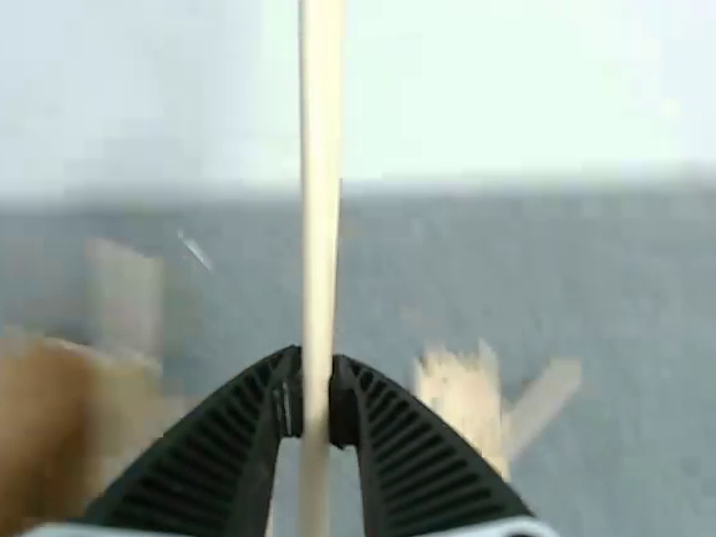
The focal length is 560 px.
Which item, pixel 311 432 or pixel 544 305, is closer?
pixel 311 432

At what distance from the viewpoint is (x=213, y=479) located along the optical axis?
89 millimetres

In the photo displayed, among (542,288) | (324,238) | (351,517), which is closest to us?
(324,238)

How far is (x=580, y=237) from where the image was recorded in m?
0.391

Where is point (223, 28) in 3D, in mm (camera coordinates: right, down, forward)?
(-80, -142, 331)

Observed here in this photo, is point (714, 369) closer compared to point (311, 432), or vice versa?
point (311, 432)

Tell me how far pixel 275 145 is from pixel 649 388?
0.958 ft

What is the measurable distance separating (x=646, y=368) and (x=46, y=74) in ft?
1.365

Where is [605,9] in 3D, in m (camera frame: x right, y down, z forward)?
(0.145, -0.151, 0.326)

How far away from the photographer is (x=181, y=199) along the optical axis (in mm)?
427

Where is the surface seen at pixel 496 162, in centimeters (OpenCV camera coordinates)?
(10.5, -8.0, 42.3)

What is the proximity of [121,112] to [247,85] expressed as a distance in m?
0.092

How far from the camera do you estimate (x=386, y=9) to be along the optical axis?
1.059 feet

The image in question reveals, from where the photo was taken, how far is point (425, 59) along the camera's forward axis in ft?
1.151

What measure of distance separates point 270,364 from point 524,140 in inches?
13.33

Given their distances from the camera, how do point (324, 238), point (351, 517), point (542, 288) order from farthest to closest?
point (542, 288)
point (351, 517)
point (324, 238)

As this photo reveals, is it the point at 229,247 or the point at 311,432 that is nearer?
the point at 311,432

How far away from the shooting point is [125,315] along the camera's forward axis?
1.249ft

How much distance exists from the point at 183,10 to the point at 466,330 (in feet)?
0.840

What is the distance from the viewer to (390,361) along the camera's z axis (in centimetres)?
35.2

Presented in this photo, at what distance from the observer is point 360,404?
0.361 ft

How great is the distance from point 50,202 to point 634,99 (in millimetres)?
430

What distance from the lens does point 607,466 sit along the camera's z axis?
12.35 inches
